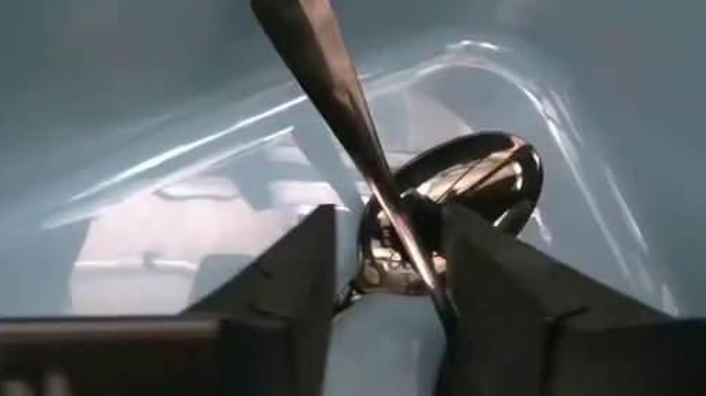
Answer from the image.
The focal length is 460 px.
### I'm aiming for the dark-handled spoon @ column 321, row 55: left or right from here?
left

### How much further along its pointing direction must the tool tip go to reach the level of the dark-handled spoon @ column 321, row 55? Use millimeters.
5 millimeters

